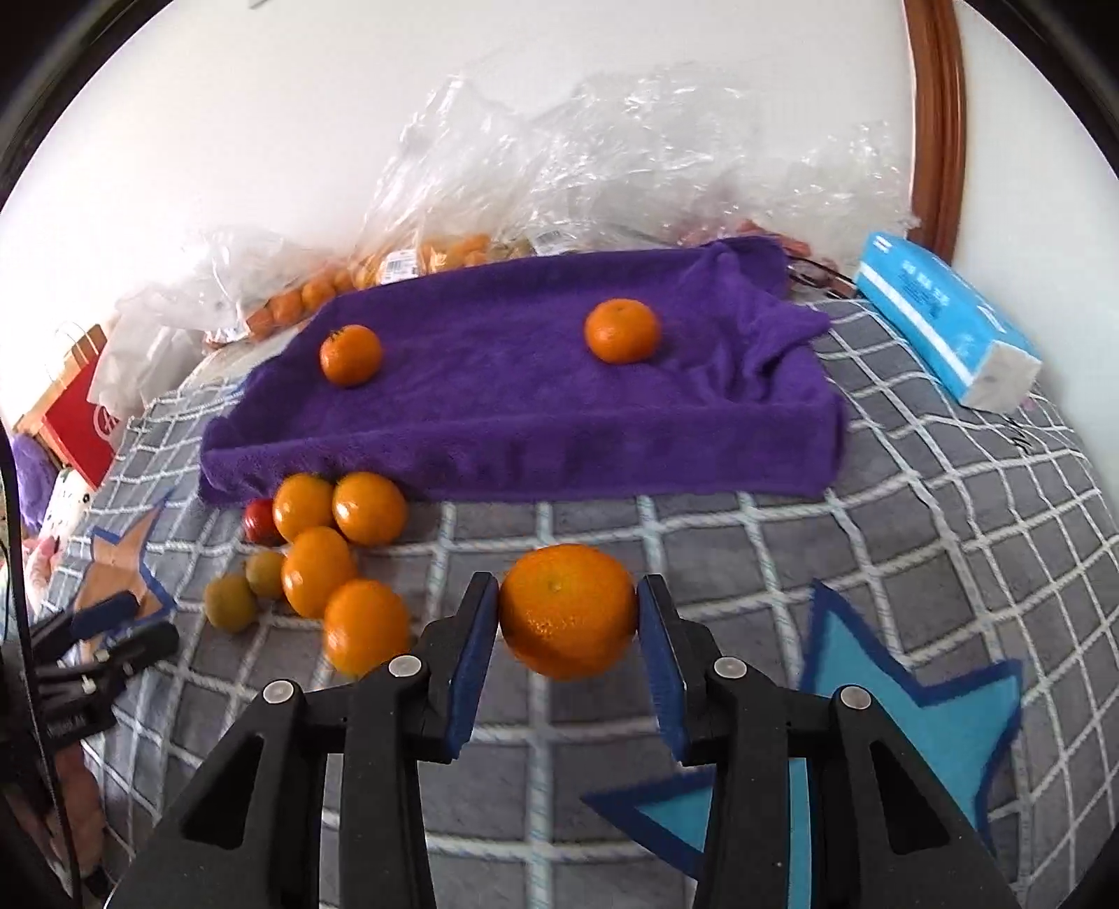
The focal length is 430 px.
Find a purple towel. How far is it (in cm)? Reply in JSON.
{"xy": [491, 399], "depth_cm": 22.9}
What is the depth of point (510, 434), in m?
0.16
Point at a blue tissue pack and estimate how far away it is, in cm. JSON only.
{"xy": [895, 279], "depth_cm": 22.5}
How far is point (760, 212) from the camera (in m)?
0.34
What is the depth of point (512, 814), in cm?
9.5
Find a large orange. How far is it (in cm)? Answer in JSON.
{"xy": [565, 600], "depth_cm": 10.1}
